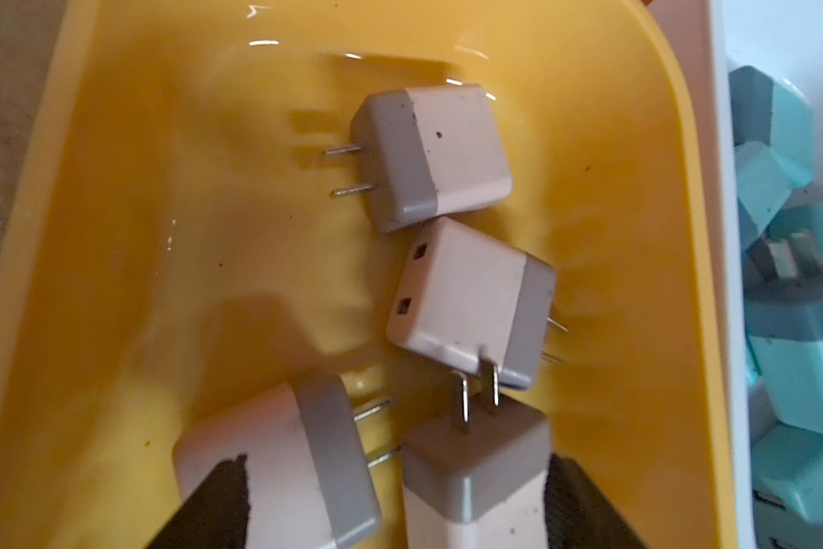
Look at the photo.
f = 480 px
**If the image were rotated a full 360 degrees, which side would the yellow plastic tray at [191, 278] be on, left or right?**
left

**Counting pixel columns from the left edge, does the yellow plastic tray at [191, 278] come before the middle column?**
yes

